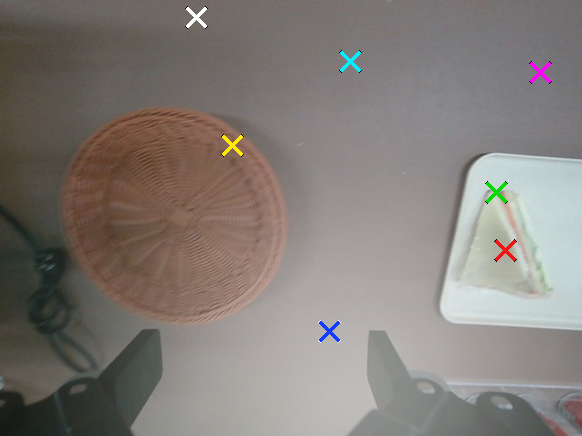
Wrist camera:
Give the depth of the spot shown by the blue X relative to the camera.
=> Around 56.4 centimeters
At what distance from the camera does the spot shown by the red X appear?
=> Around 52.2 centimeters
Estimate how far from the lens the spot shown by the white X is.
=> Around 43.5 centimeters
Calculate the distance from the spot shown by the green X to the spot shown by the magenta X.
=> Around 16.1 centimeters
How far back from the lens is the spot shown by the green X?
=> Around 49.7 centimeters
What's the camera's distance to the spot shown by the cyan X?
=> Around 45.0 centimeters
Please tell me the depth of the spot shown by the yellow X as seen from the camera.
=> Around 42.9 centimeters
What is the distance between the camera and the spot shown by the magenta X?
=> Around 45.5 centimeters
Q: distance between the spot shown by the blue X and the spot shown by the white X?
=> Around 48.2 centimeters
